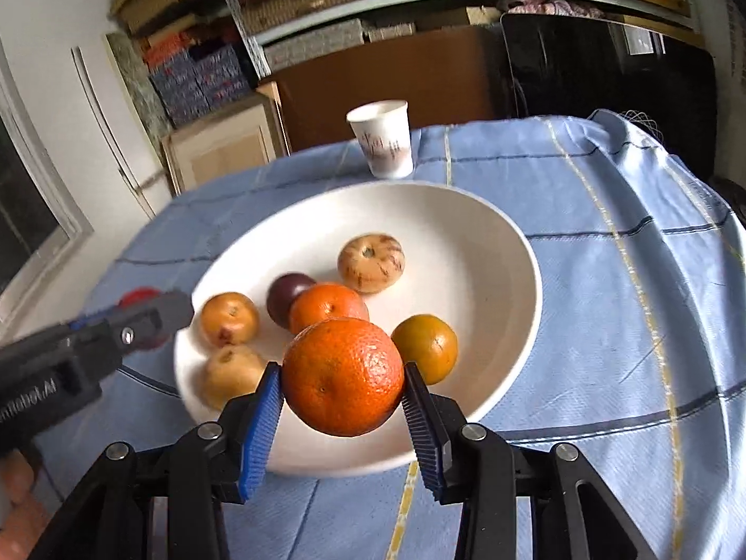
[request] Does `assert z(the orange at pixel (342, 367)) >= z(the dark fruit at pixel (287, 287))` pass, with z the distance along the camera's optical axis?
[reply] no
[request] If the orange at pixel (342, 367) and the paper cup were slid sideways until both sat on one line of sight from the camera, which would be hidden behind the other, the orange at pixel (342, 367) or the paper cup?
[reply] the paper cup
